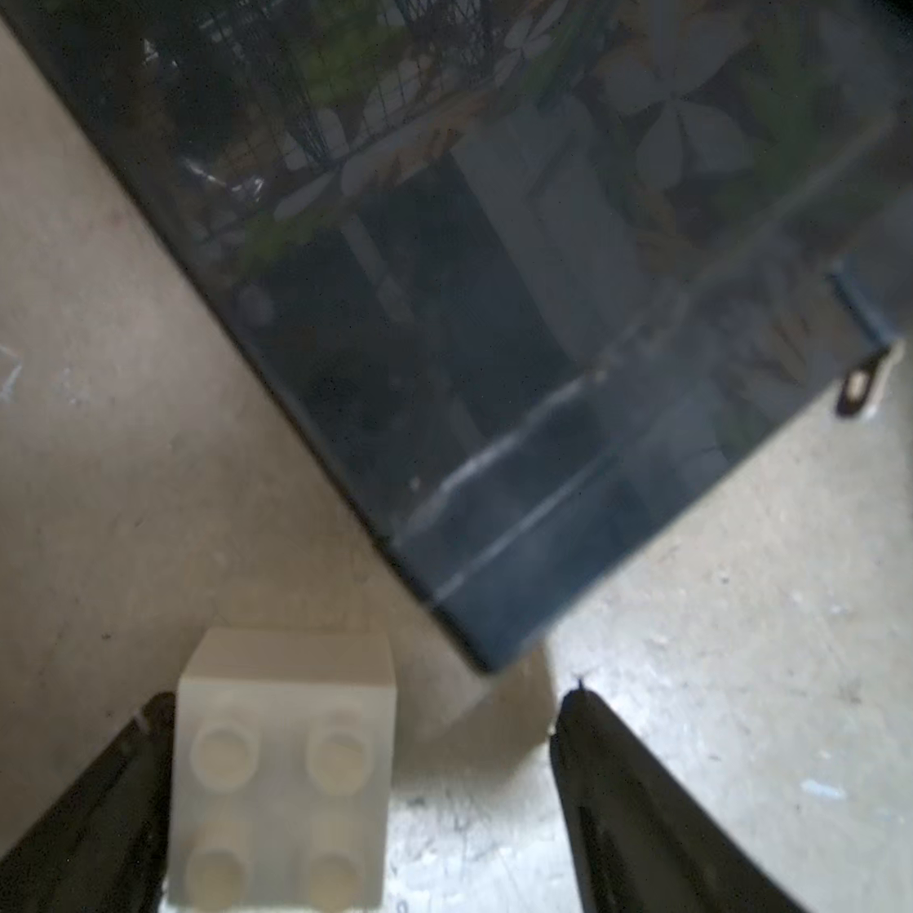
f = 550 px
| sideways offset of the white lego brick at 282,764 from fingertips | left: 0.6 inches |
